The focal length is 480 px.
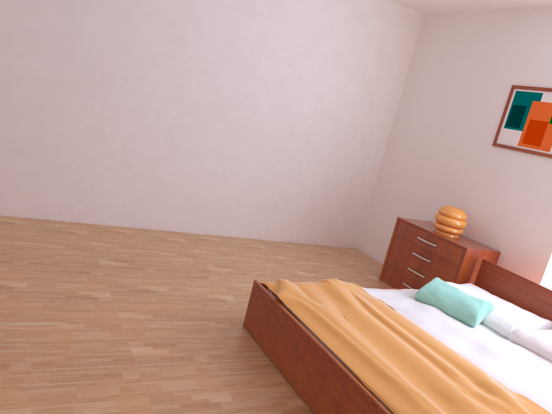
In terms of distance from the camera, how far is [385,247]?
506 cm

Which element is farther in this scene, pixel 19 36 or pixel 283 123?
pixel 283 123

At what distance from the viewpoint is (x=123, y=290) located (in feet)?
9.67

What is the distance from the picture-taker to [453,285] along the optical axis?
3401 mm

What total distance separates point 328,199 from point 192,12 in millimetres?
2279

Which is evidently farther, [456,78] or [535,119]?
[456,78]

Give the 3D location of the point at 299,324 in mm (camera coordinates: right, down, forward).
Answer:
(120, 585, 2385)

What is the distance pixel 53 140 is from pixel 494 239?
3640mm

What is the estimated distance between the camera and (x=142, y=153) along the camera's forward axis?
4054mm

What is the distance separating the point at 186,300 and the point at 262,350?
653 millimetres

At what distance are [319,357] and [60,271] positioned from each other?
1.77m

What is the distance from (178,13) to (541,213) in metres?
3.25

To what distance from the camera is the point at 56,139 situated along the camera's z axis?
373cm

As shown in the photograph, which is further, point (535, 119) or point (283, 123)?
point (283, 123)

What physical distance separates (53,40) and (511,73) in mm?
3655

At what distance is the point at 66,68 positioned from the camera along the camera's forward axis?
142 inches

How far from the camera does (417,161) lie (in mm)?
4816

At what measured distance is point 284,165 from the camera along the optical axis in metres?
4.72

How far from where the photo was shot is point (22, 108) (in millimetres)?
3558

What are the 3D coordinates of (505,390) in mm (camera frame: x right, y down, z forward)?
(1013, 809, 2106)

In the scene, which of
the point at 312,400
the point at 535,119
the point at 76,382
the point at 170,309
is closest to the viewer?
the point at 76,382

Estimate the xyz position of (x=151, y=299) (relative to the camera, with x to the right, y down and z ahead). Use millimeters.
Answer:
(-760, 566, 2924)

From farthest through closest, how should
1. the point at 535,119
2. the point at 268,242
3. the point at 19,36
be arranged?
1. the point at 268,242
2. the point at 535,119
3. the point at 19,36
